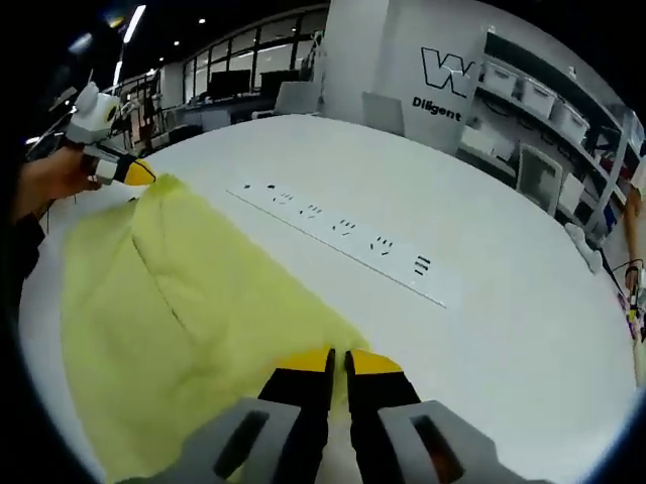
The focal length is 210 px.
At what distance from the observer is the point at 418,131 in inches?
73.77

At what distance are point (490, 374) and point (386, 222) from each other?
18.3 centimetres

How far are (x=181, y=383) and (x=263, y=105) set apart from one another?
2276mm

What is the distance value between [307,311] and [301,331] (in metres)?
0.016

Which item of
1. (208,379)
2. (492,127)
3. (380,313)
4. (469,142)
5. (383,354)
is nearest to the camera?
(208,379)

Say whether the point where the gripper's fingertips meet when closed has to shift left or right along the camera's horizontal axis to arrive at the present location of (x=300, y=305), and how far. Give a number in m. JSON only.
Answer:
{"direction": "left", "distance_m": 0.035}

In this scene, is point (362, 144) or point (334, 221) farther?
point (362, 144)

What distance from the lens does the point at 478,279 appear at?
0.592ft

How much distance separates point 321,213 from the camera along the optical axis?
0.225 m

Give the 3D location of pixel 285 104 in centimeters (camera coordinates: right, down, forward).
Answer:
(-49.4, -144.5, 165.9)

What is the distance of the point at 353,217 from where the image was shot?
8.92 inches

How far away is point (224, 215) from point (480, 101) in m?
2.362

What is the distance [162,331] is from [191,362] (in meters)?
0.034

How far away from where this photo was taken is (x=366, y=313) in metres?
0.144

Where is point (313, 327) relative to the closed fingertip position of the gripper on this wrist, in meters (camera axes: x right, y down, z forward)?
(-0.026, -0.008, 0.001)

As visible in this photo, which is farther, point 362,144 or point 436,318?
point 362,144

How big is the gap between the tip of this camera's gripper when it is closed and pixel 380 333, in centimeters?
1.9

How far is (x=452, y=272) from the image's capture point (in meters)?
0.183

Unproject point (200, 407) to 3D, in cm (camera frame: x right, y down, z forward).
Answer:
(-7.6, 8.6, 7.6)

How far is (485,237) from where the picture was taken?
0.789 ft

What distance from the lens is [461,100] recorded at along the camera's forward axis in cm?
142.0

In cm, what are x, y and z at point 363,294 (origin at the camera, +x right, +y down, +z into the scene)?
(2.1, 3.1, 15.5)

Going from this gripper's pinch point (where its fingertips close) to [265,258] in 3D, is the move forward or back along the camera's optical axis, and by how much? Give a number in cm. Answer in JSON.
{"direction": "forward", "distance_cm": 3.7}

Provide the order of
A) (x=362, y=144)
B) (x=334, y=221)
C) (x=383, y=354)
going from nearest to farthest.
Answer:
(x=383, y=354), (x=334, y=221), (x=362, y=144)

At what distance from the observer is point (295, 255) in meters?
0.176

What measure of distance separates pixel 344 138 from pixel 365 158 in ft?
0.517

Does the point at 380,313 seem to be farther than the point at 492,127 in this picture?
No
